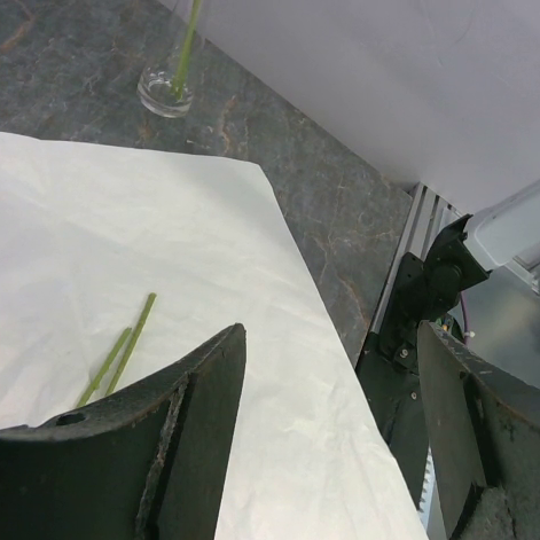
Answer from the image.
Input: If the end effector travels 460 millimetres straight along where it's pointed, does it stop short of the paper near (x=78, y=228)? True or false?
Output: false
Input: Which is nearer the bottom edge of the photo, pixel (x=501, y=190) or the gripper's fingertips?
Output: the gripper's fingertips
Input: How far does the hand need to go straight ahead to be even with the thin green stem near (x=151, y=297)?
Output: ~182 millimetres
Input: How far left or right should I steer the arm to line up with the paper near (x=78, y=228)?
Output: left: 248 millimetres
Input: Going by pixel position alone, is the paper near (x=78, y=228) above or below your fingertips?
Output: above
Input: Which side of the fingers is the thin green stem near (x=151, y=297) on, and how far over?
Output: left: 177 millimetres
